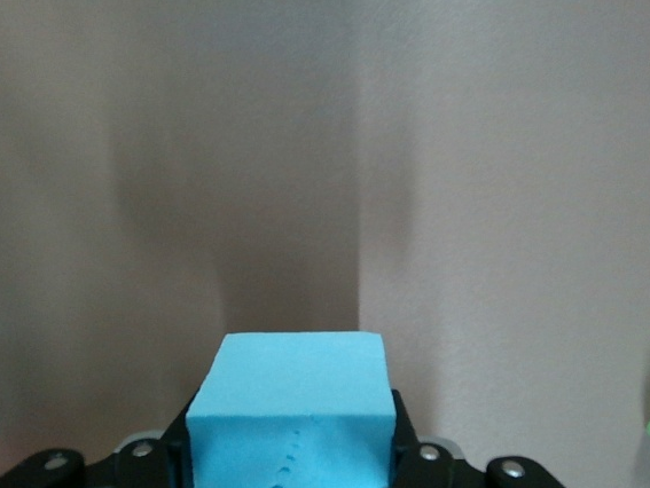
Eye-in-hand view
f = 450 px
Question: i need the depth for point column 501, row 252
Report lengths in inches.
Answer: Around 8.6 inches.

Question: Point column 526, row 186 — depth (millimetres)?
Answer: Somewhere near 213 millimetres.

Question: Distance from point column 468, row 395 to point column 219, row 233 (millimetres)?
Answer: Roughly 155 millimetres in a straight line.

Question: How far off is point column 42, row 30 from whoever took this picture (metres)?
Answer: Roughly 0.217 metres from the viewpoint.

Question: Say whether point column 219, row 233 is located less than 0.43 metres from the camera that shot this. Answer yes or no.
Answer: yes

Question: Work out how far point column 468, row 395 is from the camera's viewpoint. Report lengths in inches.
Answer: Somewhere near 9.1 inches.

